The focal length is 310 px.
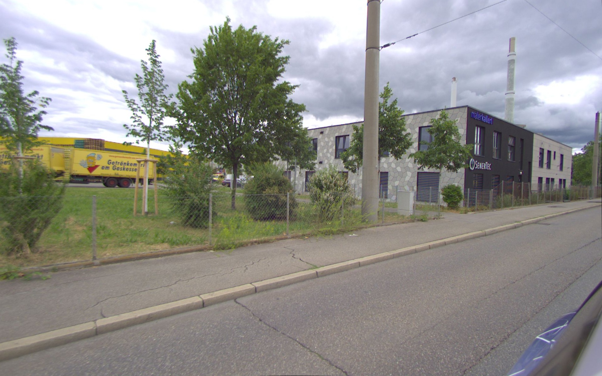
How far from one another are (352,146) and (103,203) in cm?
1058

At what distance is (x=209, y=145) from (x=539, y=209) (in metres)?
19.3

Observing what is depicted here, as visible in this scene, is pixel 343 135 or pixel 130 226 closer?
pixel 130 226

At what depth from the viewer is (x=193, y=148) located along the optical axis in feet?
47.5

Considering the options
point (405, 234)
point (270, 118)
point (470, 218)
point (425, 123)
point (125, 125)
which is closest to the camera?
point (405, 234)

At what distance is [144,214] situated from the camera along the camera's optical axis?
9.81m

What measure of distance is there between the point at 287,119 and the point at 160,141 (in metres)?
6.27

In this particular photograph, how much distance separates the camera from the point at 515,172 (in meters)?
30.8

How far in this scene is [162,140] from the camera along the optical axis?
33.6 feet

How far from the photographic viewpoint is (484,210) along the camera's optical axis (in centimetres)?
1571

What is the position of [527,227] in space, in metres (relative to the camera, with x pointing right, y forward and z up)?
(8.74, 11.80, -1.56)

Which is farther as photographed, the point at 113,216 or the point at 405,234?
the point at 113,216

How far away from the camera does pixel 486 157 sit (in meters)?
26.4

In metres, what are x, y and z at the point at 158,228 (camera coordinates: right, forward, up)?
(-3.79, 8.49, -1.16)

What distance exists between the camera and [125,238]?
702cm

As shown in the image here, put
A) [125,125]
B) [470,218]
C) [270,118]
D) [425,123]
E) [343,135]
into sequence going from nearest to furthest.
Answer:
[125,125] → [470,218] → [270,118] → [425,123] → [343,135]

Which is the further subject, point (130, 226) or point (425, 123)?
point (425, 123)

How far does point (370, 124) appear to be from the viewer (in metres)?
11.1

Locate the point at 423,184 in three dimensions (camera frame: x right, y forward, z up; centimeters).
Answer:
(1090, 2691, -3)

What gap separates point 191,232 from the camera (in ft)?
26.8

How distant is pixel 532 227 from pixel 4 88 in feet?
61.4

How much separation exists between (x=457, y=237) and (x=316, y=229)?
13.0ft

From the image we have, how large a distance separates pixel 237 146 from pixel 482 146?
22.4 m
